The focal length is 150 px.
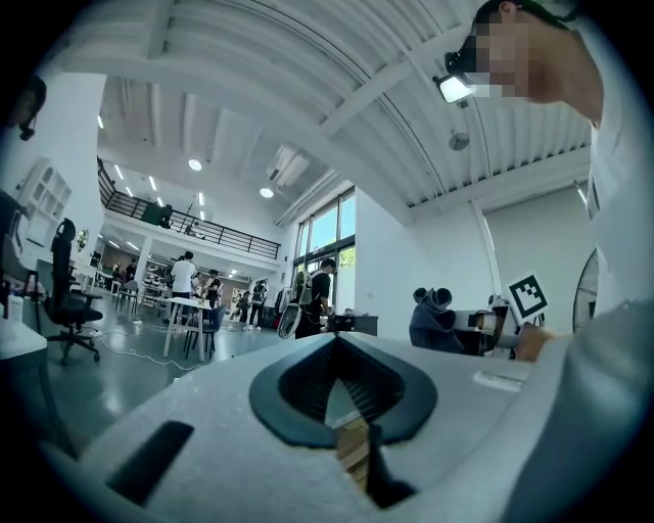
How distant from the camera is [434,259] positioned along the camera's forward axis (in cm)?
206.6

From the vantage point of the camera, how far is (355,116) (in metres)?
1.157

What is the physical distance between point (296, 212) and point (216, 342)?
17.510ft

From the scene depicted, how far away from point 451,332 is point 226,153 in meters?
7.289

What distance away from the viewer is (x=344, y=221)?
14.668 feet

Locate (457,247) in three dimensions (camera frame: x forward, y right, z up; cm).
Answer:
(183.5, 181.3, 16.0)

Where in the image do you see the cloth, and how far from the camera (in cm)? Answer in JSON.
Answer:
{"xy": [433, 321], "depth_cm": 18.4}

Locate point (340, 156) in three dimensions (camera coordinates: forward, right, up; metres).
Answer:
(1.422, 0.107, 1.060)

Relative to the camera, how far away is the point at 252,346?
266.9 cm

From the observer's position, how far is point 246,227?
6.245 m

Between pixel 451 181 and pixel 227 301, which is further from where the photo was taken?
pixel 227 301

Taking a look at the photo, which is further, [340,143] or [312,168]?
[312,168]

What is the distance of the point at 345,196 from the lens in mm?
4737

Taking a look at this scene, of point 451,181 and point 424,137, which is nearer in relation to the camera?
point 424,137

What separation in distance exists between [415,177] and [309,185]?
455.1cm

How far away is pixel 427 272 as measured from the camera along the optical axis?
2111mm

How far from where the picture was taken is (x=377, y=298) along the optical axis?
8.756 feet

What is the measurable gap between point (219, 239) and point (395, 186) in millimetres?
6376
